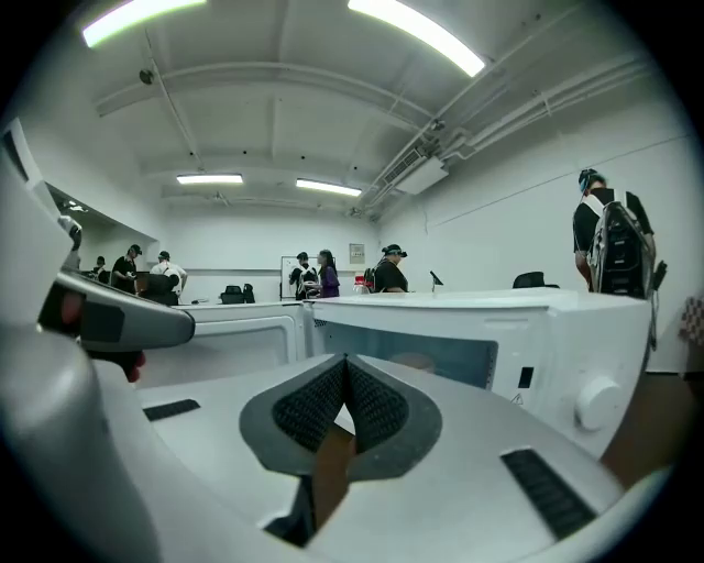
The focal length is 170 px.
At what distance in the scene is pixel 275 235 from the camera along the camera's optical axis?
3.73 meters

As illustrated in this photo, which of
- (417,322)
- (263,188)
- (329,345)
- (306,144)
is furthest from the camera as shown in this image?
(263,188)

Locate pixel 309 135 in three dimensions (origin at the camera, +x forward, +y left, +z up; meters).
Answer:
(2.196, 0.676, 2.334)

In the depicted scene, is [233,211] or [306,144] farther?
[233,211]

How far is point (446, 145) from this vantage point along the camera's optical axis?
183.7 centimetres

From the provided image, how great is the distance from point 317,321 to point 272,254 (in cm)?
386.5

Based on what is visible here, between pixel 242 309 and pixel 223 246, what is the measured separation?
13.735 ft

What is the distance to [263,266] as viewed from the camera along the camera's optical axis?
3.59 metres

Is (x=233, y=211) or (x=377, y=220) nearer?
(x=233, y=211)

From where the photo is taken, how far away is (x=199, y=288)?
3017 millimetres

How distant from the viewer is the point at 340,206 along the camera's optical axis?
4026mm

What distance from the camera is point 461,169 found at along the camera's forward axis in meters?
2.23

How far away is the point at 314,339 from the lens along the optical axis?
0.30 m

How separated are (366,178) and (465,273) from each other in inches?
107.95

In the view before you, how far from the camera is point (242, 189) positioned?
3.12 metres

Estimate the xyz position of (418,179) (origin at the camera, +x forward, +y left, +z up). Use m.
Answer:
(2.562, -1.188, 1.730)

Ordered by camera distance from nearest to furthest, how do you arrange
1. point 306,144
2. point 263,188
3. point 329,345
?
point 329,345, point 306,144, point 263,188

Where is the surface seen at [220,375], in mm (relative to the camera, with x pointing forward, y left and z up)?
(198, 203, -152)

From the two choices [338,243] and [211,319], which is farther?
[338,243]

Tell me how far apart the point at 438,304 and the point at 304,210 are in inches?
174.01

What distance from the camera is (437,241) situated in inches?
113.34

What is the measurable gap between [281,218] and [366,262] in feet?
8.22

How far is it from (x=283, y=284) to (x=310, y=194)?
7.292 feet
